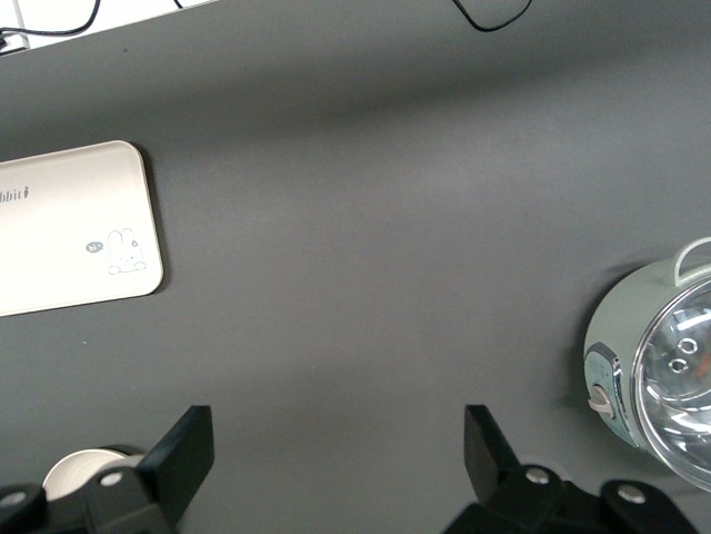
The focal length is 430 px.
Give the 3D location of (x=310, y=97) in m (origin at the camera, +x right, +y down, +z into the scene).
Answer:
(-0.065, -0.232, 0.581)

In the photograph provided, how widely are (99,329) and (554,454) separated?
2.242 feet

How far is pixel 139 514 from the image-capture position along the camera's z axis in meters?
0.09

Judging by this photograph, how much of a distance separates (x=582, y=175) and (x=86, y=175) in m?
0.69

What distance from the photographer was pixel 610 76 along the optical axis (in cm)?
54.1

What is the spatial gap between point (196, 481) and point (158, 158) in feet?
1.88

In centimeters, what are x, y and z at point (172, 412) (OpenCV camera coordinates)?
(-27.8, 21.5, 64.0)

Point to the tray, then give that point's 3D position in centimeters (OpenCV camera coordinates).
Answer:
(72,228), at (-42.2, -5.9, 62.9)

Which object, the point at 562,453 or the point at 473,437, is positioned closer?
the point at 473,437

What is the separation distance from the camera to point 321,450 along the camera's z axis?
623 mm

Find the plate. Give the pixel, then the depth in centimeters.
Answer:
(79, 467), 65.6 centimeters

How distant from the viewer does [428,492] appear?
61.3 cm

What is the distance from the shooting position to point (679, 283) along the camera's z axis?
1.450ft

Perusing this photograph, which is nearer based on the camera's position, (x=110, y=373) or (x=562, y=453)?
(x=562, y=453)

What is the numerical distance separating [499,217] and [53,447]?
75.5cm

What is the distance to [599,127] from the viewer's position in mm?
548

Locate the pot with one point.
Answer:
[660,385]

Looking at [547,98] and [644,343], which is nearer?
[644,343]

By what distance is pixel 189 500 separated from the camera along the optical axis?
13.0 cm

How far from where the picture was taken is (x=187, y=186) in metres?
0.61
